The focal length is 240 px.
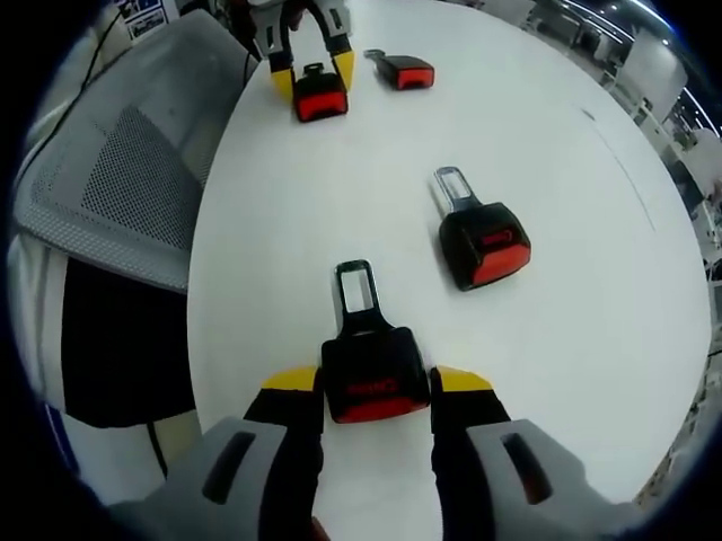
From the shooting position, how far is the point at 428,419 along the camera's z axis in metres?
0.118

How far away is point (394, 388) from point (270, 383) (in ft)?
0.195

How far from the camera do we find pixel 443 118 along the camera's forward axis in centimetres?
20.9

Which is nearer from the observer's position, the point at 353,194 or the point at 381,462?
the point at 381,462

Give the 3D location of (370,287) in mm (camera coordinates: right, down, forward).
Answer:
(2, 11, 143)

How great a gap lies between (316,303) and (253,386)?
0.068 meters

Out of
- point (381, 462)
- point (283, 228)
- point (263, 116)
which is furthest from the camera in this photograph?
point (263, 116)

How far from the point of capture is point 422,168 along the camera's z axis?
7.12 inches

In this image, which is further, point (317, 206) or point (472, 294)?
point (317, 206)

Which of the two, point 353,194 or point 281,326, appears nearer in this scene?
point 281,326

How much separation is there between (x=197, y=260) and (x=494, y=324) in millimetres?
220

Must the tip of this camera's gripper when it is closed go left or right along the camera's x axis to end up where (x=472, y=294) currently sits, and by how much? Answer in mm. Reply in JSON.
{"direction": "right", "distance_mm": 64}

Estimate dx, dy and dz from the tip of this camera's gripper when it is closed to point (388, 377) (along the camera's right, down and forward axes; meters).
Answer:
(0.006, -0.008, -0.015)

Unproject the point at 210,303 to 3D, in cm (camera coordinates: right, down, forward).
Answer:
(-11.2, 2.4, 14.2)

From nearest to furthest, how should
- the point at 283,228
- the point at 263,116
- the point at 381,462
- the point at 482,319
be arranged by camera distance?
1. the point at 381,462
2. the point at 482,319
3. the point at 283,228
4. the point at 263,116

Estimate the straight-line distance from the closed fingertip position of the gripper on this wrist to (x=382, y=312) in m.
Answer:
0.040

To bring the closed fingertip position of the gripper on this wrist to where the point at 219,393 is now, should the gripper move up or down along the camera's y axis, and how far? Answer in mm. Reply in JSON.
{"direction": "down", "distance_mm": 21}

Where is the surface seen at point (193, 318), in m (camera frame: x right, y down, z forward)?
(-0.127, 0.035, 0.138)

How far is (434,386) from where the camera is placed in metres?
0.093

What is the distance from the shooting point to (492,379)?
125 millimetres

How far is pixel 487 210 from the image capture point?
0.131 meters

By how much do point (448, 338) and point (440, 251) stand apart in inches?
2.25

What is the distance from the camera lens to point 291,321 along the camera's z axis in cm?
13.9

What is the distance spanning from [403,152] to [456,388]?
7.15 inches

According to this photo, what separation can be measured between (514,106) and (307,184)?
30.8 centimetres

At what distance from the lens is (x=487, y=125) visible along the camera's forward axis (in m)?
0.209

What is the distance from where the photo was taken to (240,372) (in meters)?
0.127
